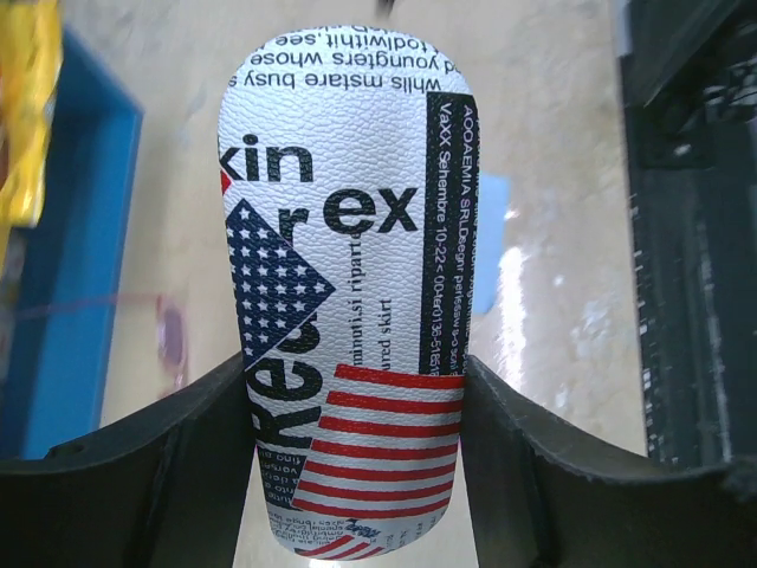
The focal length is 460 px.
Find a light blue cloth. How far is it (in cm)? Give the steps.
Pixel: (492, 188)
Opposite edges: (485, 313), (495, 176)
Span in the image = sqrt((495 - 485)**2 + (313 - 176)**2) = 137 px
Physical span ~ 13.7 cm
Depth = focal length * physical span / span in the image = 460 * 13.7 / 137 = 46.0 cm
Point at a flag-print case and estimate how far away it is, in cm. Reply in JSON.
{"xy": [348, 124], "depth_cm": 9.6}
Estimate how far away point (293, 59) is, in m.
0.094
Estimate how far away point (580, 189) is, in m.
0.451
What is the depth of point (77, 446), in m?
0.075
